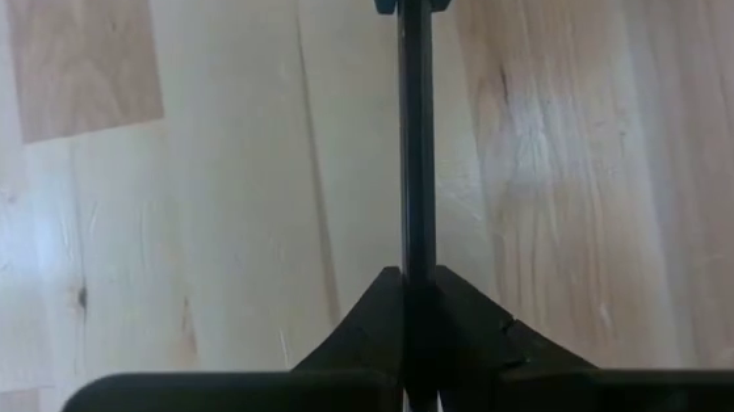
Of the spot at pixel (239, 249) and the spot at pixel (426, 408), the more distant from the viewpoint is the spot at pixel (239, 249).
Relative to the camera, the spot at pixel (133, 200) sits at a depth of 12.5 centimeters.
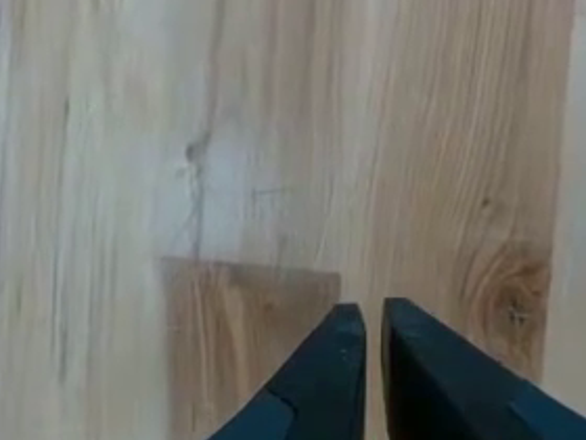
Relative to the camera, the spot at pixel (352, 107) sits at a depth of 14.8 centimeters.
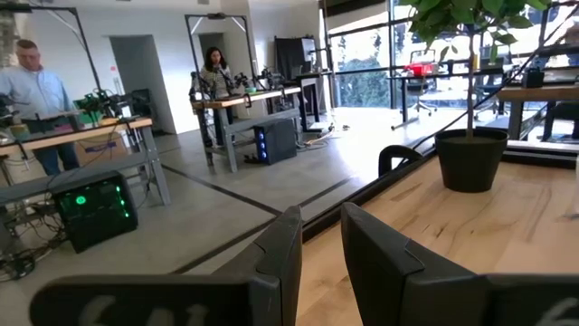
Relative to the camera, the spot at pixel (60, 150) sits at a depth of 251.5 centimeters.
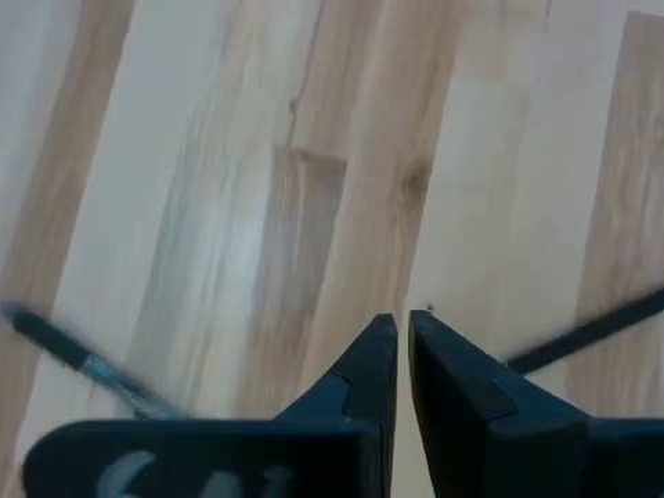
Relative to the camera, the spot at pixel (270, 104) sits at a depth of 24.4 centimeters.
